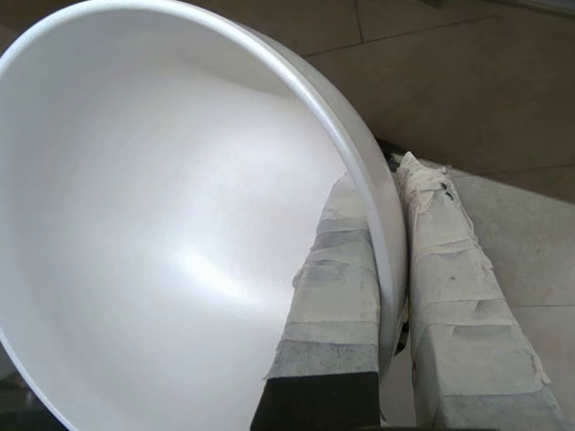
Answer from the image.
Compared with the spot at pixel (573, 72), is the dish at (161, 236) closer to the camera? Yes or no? yes
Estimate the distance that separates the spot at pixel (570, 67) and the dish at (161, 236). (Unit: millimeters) around 1032mm
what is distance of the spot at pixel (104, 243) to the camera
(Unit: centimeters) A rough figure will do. around 17cm
